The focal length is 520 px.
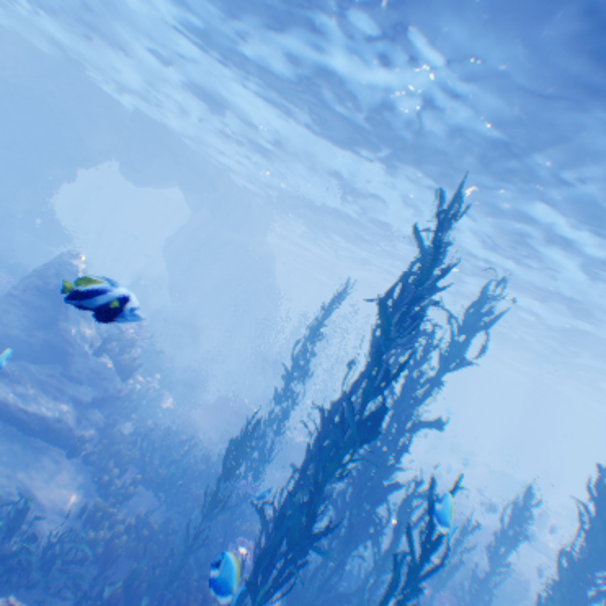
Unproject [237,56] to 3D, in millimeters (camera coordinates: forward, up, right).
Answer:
(16525, 8037, -2168)

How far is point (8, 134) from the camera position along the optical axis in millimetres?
27089

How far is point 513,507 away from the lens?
1422cm

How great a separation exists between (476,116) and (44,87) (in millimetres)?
23714

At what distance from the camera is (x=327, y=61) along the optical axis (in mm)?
14265

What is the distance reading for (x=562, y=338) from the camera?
3452cm

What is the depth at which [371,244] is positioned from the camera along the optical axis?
34.4 m

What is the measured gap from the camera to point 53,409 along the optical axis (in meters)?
11.7

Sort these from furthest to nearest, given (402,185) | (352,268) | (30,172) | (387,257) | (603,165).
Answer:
(352,268) > (387,257) > (30,172) > (402,185) > (603,165)

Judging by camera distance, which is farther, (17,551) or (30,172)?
(30,172)

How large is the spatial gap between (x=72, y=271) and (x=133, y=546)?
26.5 feet

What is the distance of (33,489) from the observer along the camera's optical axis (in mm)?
10390

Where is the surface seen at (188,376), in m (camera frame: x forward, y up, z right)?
(30.20, -4.22, -6.77)

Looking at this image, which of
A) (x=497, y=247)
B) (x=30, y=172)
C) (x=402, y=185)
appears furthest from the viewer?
(x=30, y=172)

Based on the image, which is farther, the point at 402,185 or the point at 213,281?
the point at 213,281

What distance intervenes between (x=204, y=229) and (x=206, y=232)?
2.55 feet

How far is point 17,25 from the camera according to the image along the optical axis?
2450 centimetres

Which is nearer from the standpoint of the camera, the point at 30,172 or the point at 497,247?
the point at 497,247

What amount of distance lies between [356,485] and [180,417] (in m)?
11.3

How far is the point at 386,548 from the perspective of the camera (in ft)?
34.6

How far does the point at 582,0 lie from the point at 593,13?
13.2 inches

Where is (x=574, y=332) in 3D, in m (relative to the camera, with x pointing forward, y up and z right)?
(31.36, -1.58, 15.29)

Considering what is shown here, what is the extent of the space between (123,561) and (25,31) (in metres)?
26.1
